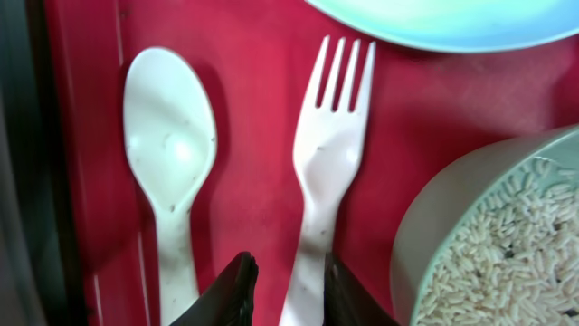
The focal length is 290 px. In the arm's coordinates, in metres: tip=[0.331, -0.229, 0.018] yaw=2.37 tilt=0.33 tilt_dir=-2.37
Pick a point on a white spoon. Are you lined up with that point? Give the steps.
White spoon: at (167, 114)
Where the gripper would land: (287, 240)
Gap right in the picture ≈ -0.043 m
Gap up in the picture ≈ 0.049 m
Picture right, in the arm's axes = (cos(yaw), sin(yaw)) = (cos(2.37), sin(2.37)) = (-0.717, 0.697)
Picture up, in the arm's axes = (-sin(yaw), cos(yaw)) = (-0.697, -0.717)
Move = gap right × picture right + gap up × picture up = -0.043 × (-0.717, 0.697) + 0.049 × (-0.697, -0.717) = (-0.003, -0.065) m
Goal = tip + move = (0.331, -0.229) + (-0.003, -0.065) = (0.328, -0.294) m
Length of the move = √((-0.003)² + (-0.065)²) = 0.065 m
Lined up (within 0.02 m)? 0.065 ≥ 0.02, so no
